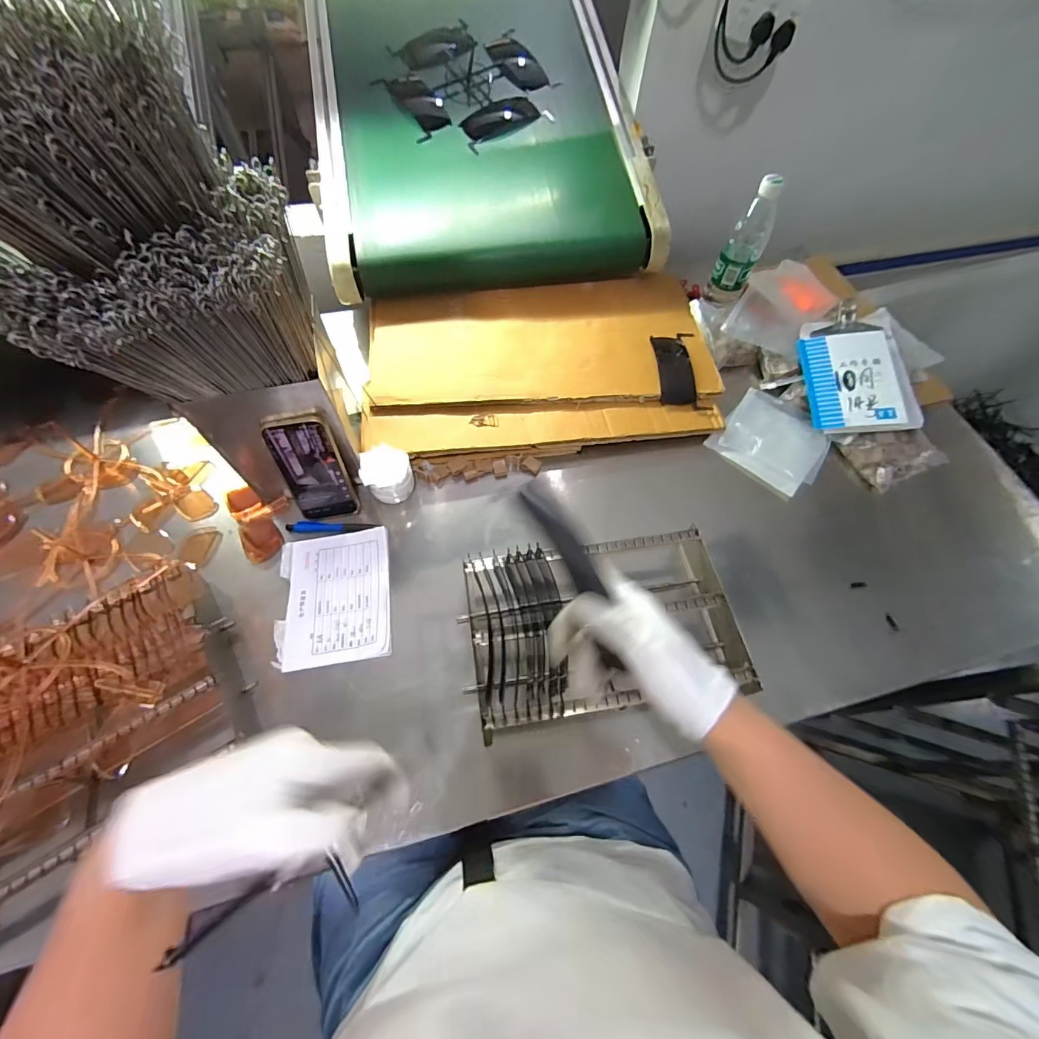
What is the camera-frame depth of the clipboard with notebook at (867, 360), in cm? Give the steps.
Edge pixels: (842, 302), (842, 433)
Actual size across the line of sight ≈ 21.4 cm
Size in pixels = 433 - 302 = 131 px
Focal length ≈ 440 px
Distance = focal length × actual size / size in pixels = 440 × 21.4 / 131 = 71.9 cm
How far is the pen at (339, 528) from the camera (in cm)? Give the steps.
Edge pixels: (285, 526), (379, 526)
Actual size across the line of sight ≈ 13.3 cm
Size in pixels = 379 - 285 = 94 px
Distance = focal length × actual size / size in pixels = 440 × 13.3 / 94 = 62.3 cm
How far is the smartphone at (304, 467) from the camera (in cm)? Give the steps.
Edge pixels: (289, 417), (333, 518)
Actual size across the line of sight ≈ 14.4 cm
Size in pixels = √((333 - 289)² + (518 - 417)²) = 110 px
Distance = focal length × actual size / size in pixels = 440 × 14.4 / 110 = 57.6 cm
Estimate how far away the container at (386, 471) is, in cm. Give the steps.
Edge pixels: (387, 444), (387, 504)
Actual size across the line of sight ≈ 8.6 cm
Size in pixels = 504 - 444 = 60 px
Distance = focal length × actual size / size in pixels = 440 × 8.6 / 60 = 63.1 cm
